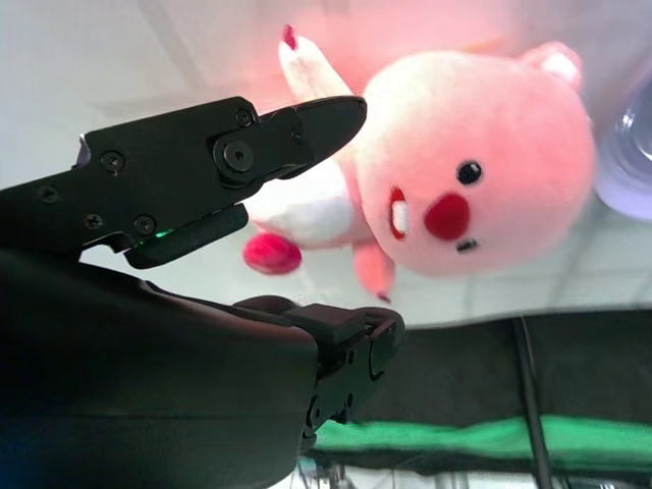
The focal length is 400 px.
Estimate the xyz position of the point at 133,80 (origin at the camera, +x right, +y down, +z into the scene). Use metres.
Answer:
(-0.112, -0.095, 0.228)

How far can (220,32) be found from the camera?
0.664 ft

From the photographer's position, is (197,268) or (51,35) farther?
(197,268)

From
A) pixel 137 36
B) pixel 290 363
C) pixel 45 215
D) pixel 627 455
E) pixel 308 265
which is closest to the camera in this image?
pixel 45 215

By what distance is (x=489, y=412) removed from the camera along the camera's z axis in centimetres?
82.7

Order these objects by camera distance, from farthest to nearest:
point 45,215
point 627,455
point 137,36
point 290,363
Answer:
1. point 627,455
2. point 137,36
3. point 290,363
4. point 45,215

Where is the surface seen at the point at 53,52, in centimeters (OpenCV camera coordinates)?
(-14.8, -10.5, 21.3)

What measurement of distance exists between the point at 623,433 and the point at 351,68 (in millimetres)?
860

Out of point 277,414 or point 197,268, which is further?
point 197,268

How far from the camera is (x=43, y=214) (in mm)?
59

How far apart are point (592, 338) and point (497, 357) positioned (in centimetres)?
18.7

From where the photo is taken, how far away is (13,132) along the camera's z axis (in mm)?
263

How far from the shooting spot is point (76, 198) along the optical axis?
0.06 m

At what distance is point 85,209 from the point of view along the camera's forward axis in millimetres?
64

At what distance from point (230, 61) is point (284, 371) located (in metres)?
0.19

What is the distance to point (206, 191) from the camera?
0.08m

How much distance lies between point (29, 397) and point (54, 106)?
0.845ft

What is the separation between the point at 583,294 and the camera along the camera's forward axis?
0.45 m

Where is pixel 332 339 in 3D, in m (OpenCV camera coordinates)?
(0.001, 0.024, 0.107)

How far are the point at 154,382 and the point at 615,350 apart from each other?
37.64 inches

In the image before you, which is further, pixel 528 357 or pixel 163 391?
pixel 528 357

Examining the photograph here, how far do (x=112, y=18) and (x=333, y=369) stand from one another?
20.4 centimetres

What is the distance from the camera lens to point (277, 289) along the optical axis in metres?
0.46
